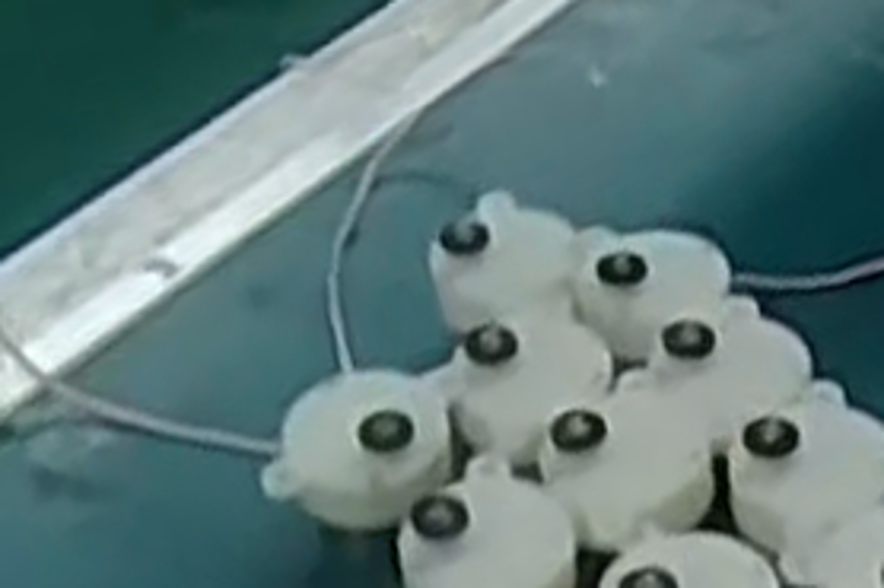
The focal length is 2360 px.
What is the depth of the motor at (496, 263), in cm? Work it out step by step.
Endpoints: (431, 279), (578, 230)
Actual span ≈ 3.3 cm
Apparent span = √((578 - 431)² + (279 - 230)²) = 155 px
Depth = focal length × actual span / apparent span = 2360 × 3.3 / 155 = 50.2 cm
